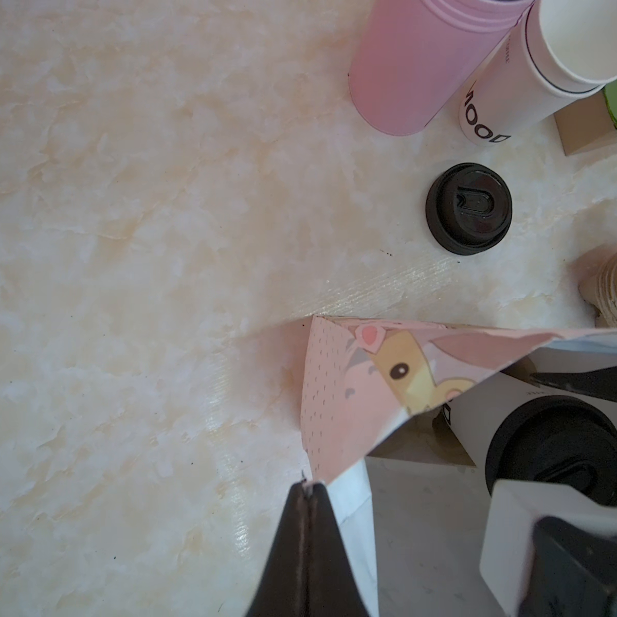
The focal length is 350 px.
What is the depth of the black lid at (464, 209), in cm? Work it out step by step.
Actual size ≈ 8.6 cm
Endpoints: (425, 209), (511, 209)
Apparent size = 511 - 425 = 86 px
Depth = focal length * actual size / apparent size = 350 * 8.6 / 86 = 35.0 cm
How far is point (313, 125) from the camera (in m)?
0.36
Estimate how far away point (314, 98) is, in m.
0.36
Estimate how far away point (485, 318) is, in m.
0.38
